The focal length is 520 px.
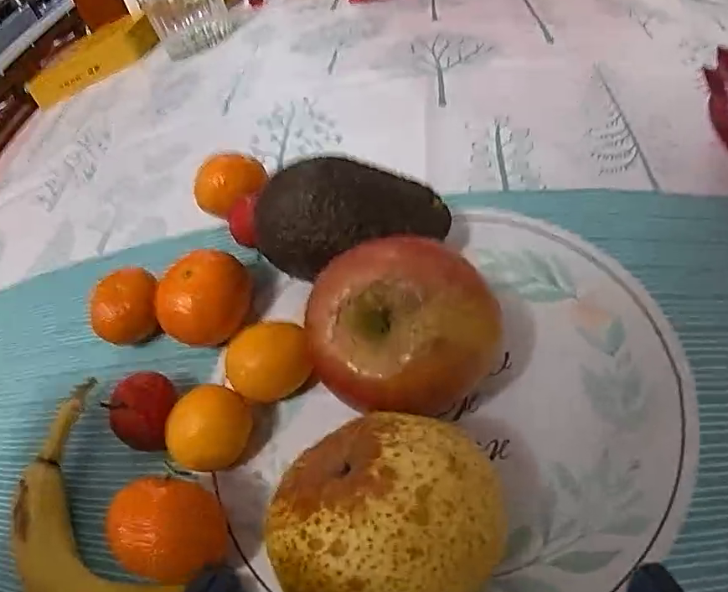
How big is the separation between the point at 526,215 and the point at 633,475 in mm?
135

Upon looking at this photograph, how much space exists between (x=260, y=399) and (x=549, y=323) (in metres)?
0.12

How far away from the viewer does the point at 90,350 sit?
264 mm

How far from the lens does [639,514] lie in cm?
14.8

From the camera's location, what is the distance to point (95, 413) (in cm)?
23.6

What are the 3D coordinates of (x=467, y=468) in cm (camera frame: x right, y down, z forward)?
(2.7, 4.5, 12.6)

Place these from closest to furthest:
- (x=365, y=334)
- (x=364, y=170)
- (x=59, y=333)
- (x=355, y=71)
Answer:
(x=365, y=334), (x=364, y=170), (x=59, y=333), (x=355, y=71)

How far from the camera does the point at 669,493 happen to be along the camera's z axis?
0.489ft

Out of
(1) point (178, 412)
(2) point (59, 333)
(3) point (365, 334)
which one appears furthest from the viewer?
(2) point (59, 333)

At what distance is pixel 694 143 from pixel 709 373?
6.43 inches

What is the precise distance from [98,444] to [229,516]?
0.296ft

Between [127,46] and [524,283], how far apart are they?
0.58 m

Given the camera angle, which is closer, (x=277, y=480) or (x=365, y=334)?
(x=365, y=334)

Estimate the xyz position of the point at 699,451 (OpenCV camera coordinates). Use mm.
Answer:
(125, 52, 155)

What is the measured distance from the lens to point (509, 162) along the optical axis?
0.27 meters

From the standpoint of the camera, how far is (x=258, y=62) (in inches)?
16.89

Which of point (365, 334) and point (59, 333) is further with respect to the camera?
point (59, 333)

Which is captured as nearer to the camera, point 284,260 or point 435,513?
point 435,513

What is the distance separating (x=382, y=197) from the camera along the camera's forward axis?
0.677 feet

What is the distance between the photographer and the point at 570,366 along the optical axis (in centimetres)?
18.9

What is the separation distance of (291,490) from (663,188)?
23.5 centimetres

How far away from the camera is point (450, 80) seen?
33.4 cm

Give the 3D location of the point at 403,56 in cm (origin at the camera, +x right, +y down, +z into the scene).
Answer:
(2.4, -19.0, 37.0)
